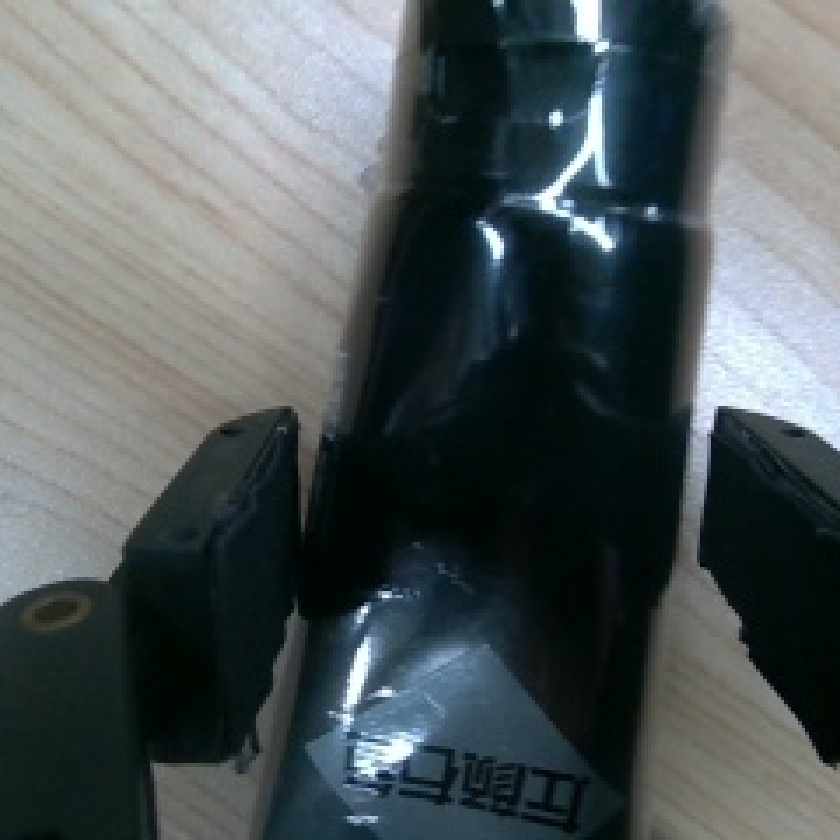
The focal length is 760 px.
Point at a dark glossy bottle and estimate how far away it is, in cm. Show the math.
Position in the image: (495, 509)
Opposite edges: (336, 398), (683, 446)
Apparent span = √((683 - 336)² + (446 - 398)²) = 350 px
Physical span ≈ 3.5 cm
Distance from the camera = focal length · physical span / apparent span = 760 · 3.5 / 350 = 7.6 cm
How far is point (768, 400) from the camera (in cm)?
11.4
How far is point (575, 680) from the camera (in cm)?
7.4
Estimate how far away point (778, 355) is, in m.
0.11
